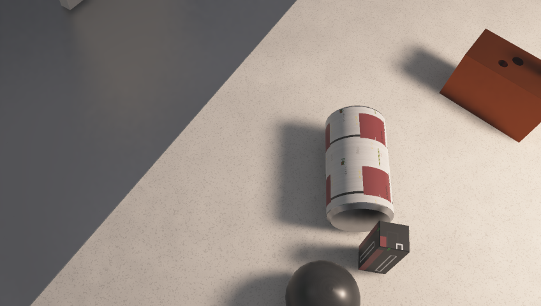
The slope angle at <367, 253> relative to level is 90°.
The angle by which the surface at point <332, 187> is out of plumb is 23°.
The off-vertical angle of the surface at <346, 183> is 54°.
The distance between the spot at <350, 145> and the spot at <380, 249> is 111 mm.
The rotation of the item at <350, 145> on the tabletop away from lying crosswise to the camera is 87°.
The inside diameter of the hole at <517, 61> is 14 mm.
